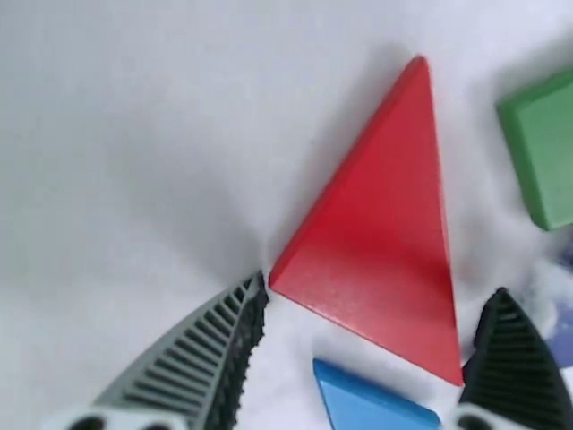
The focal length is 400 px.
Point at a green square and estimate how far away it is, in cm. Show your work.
Location: (541, 152)
Edges: (534, 83), (534, 222)
Span in pixels = 222 - 83 = 139 px
Actual span ~ 3.6 cm
Depth = focal length * actual span / span in pixels = 400 * 3.6 / 139 = 10.4 cm
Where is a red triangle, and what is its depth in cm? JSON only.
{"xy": [380, 251], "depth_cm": 10.7}
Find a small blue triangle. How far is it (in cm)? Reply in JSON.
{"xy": [372, 403], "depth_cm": 12.6}
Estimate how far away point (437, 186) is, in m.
0.100
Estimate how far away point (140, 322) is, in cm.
12.1
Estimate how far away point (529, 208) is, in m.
0.107
